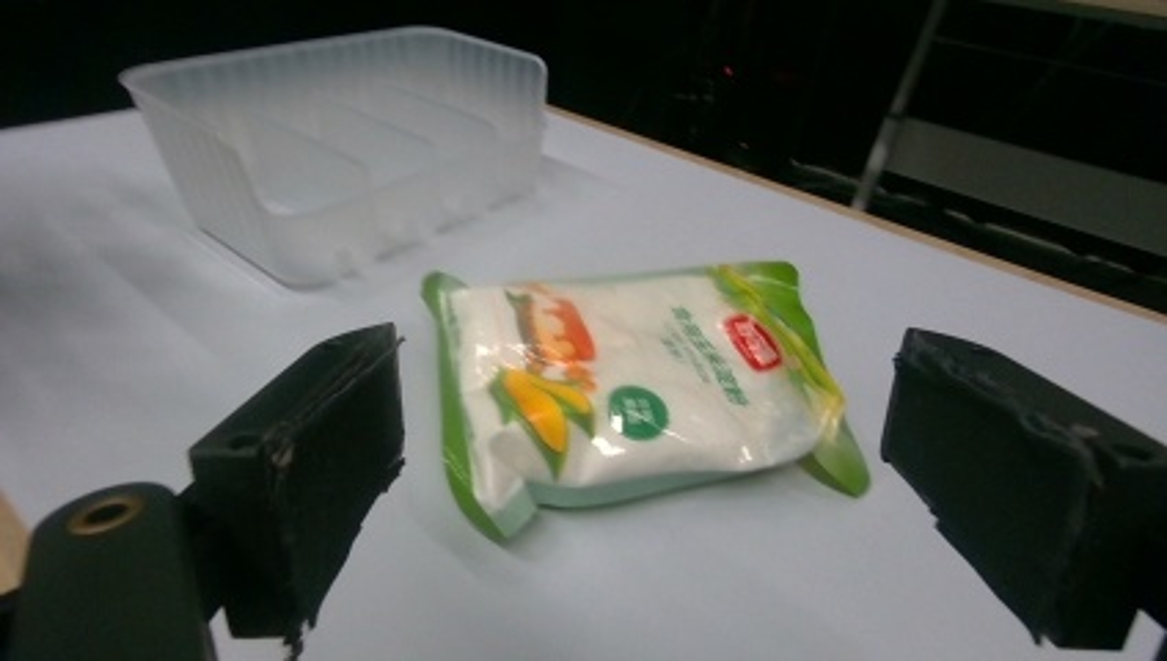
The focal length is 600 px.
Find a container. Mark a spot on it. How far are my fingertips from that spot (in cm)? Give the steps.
Where the fingertips would meet: at (629, 364), depth ≈ 11.2 cm
Container: at (328, 111), depth ≈ 41.5 cm
Ahead = object depth − fingertip depth = 41.5 − 11.2 = 30.3 cm
Right of the fingertips ≈ -18.5 cm
Down from the fingertips ≈ -15.8 cm
Straight-line distance = √(ahead² + right² + down²) = √(30.3² + (-18.5)² + (-15.8)²) = 38.9 cm
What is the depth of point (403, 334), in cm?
31.9
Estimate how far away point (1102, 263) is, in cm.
174.0
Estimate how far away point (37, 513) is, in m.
0.219
